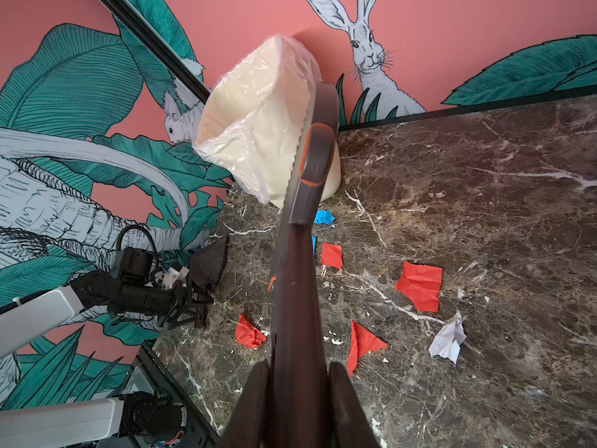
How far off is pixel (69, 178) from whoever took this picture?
Roughly 608 mm from the viewpoint.
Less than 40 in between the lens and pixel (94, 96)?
yep
